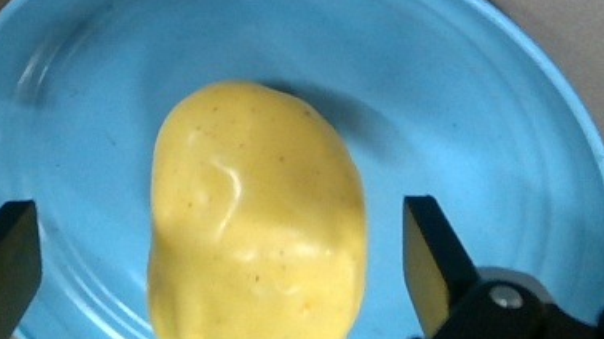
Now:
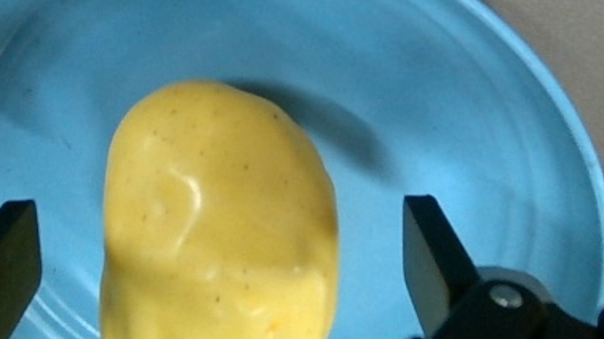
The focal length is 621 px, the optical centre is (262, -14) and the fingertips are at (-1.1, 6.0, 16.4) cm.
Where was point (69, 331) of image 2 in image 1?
[113, 318]
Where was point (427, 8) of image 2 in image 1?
[445, 14]
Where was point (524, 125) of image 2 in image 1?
[539, 122]
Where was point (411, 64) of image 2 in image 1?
[431, 65]
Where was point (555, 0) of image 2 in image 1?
[566, 5]
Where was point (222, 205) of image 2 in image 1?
[260, 193]
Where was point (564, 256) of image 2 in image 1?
[578, 246]
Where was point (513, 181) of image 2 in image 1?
[529, 174]
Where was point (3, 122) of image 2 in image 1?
[54, 121]
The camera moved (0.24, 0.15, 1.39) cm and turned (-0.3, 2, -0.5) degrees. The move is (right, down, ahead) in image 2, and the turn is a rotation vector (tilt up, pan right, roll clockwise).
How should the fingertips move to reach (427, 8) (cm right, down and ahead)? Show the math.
In image 1: (445, 14)
Lens distortion: small
With the camera's turn undone = (445, 14) rotated by (0.3, -2, 0.5) degrees = (421, 12)
Disparity in x = 421 − 427 = -6 px, too small to triangulate
Estimated depth ≈ 14.8 cm
Right of the camera = (x − centre x) × depth / focal length = (427 − 262) × 14.8 / 621 = 3.9 cm
Down from the camera = (y − centre y) × depth / focal length = (8 − (-14)) × 14.8 / 621 = 0.5 cm
Offset = (right, down, depth) − fingertips = (3.9, 0.5, 14.8) − (-1.1, 6.0, 16.4) = (5.0, -5.5, -1.6) cm
Would closing now pinch that exact spot? no
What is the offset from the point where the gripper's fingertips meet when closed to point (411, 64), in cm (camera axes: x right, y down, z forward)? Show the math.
In image 1: (431, 65)
Lens distortion: small
With the camera's turn undone = (431, 65) rotated by (0.3, -2, 0.5) degrees = (407, 62)
Disparity in x = 407 − 411 = -4 px, too small to triangulate
Estimated depth ≈ 15.7 cm
Right of the camera = (x − centre x) × depth / focal length = (411 − 262) × 15.7 / 621 = 3.8 cm
Down from the camera = (y − centre y) × depth / focal length = (64 − (-14)) × 15.7 / 621 = 2.0 cm
Offset = (right, down, depth) − fingertips = (3.8, 2.0, 15.7) − (-1.1, 6.0, 16.4) = (4.9, -4.0, -0.7) cm
Would closing now pinch that exact spot? no
